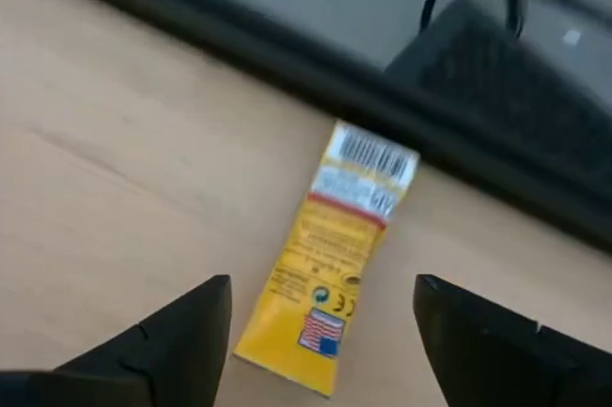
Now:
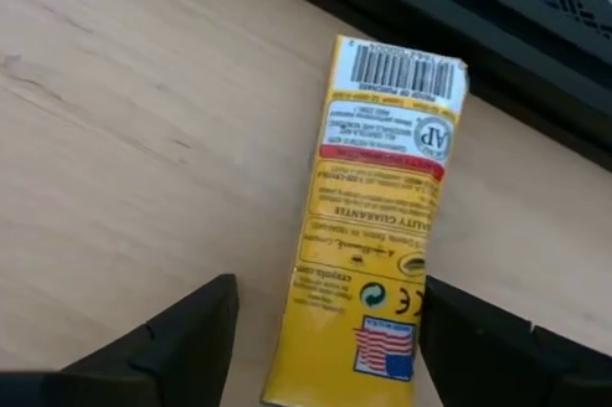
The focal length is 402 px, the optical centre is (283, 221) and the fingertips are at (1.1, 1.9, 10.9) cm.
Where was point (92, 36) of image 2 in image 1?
[146, 128]
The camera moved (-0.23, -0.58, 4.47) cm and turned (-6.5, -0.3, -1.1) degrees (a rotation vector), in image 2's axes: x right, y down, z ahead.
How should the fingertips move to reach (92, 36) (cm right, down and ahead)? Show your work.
In image 1: (146, 128)
Lens distortion: small
Corrected for the turn = (146, 128) rotated by (6.5, 0.3, 1.1) degrees = (146, 76)
Disparity in x = 146 - 92 = 54 px
Pixels from centre = 146 - 283 = -137 px
Depth = (focal length * move right - pixels from centre * move ahead) / disparity = (402 * (-0.23) - (-137) * 4.47) / 54 = (-92.46 - (-612.39)) / 54 = 519.93 / 54 = 9.6 cm
Right of the camera = (x - centre x) * depth / focal length = (92 - 283) * 9.6 / 402 = -4.6 cm
Down from the camera = (y - centre y) * depth / focal length = (36 - 221) * 9.6 / 402 = -4.4 cm
From the fingertips = (right, down, depth) - fingertips = (-4.6, -4.4, 9.6) - (1.1, 1.9, 10.9) = (-5.7, -6.3, -1.3) cm
Is that point where the fingertips would close? no
